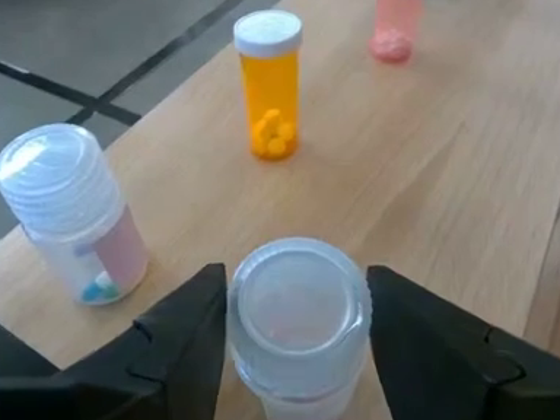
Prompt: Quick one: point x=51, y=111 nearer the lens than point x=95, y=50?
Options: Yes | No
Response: Yes

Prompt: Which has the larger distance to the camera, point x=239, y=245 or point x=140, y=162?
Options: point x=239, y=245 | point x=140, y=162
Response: point x=140, y=162

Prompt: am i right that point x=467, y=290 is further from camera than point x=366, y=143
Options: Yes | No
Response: No

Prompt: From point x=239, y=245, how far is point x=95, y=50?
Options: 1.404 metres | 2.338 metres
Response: 2.338 metres

